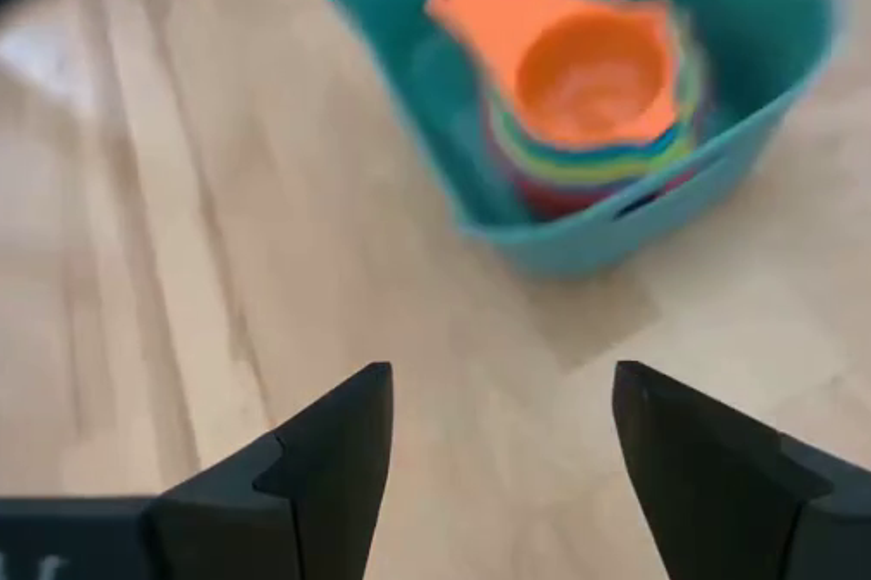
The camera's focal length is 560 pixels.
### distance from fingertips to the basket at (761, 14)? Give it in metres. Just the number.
0.185

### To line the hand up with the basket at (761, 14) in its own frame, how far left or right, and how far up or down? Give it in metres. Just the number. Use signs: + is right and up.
0.105, 0.078

